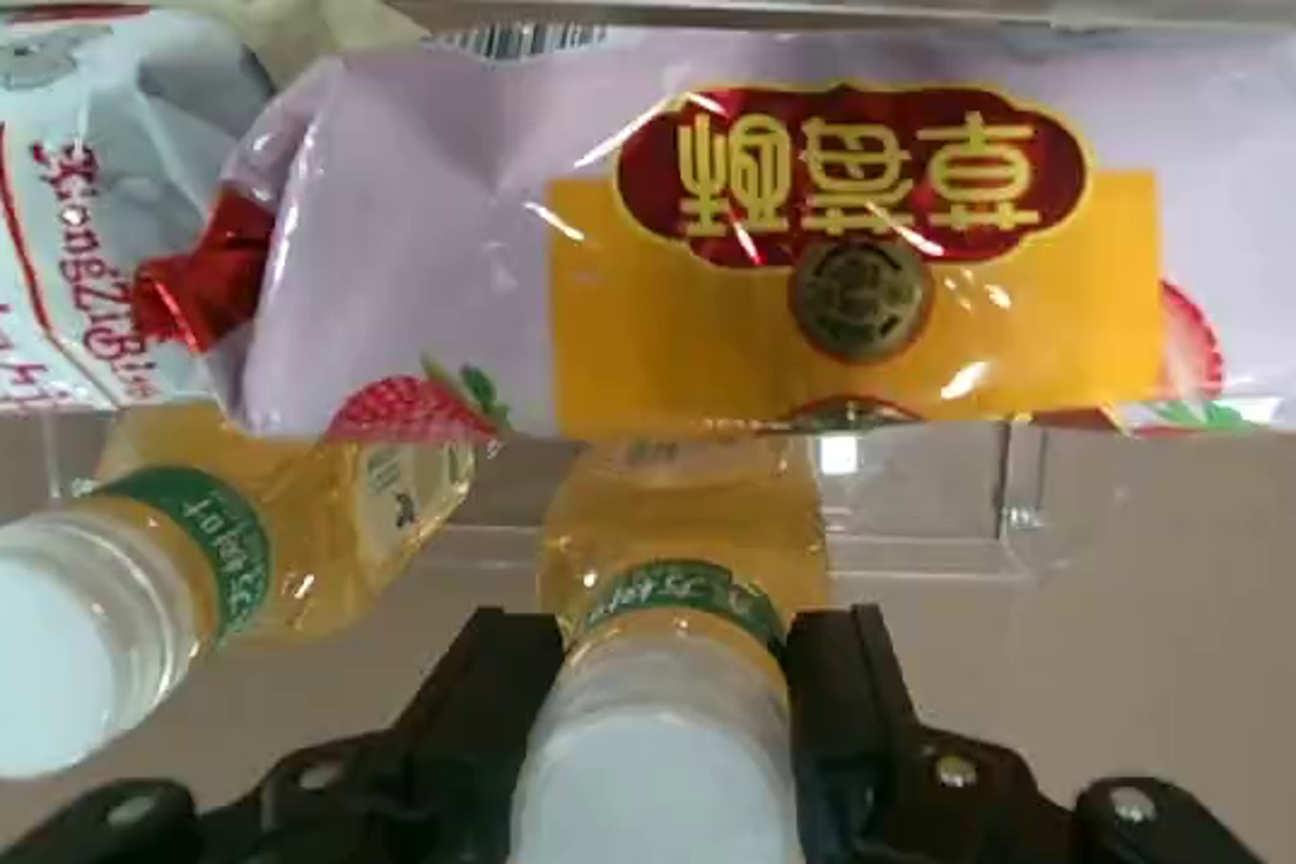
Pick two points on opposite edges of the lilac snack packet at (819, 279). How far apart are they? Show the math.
Actual size ≈ 5.4 cm
Edge pixels: (816, 36), (821, 429)
Size in the image = √((821 - 816)² + (429 - 36)²) = 393 px
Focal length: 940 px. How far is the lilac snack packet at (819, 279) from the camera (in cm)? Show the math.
Depth = focal length · actual size / size in the image = 940 · 5.4 / 393 = 12.9 cm
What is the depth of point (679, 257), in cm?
12.2
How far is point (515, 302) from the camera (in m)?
0.12
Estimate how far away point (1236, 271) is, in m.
0.12
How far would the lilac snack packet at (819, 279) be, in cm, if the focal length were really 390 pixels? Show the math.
Depth = focal length · actual size / size in the image = 390 · 5.4 / 393 = 5.4 cm
